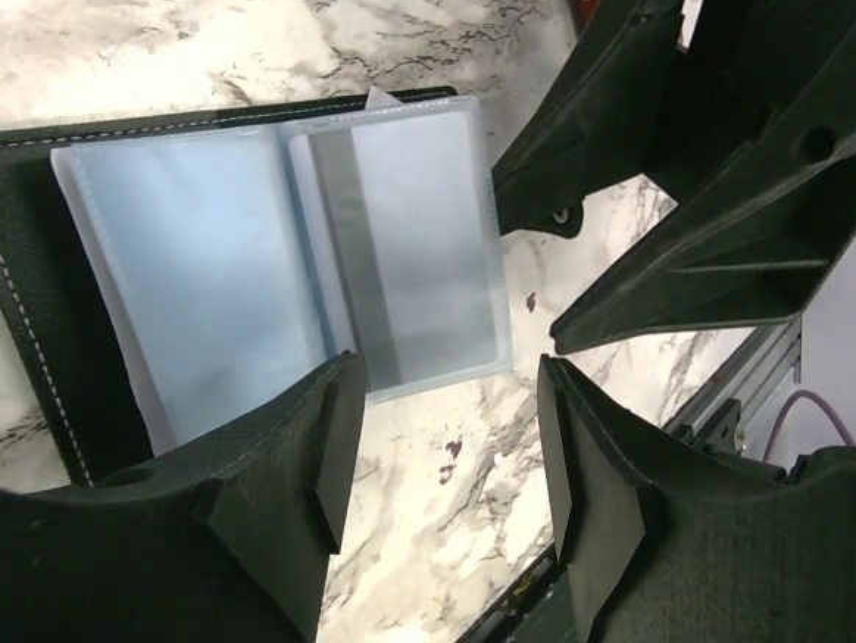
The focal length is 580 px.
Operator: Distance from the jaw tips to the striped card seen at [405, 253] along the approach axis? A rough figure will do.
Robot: 47 mm.
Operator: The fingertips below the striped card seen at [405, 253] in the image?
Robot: Yes.
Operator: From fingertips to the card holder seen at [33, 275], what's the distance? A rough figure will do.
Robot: 99 mm.
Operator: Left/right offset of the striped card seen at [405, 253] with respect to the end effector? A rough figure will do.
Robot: Left by 16 mm.
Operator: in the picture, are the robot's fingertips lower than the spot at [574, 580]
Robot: No.
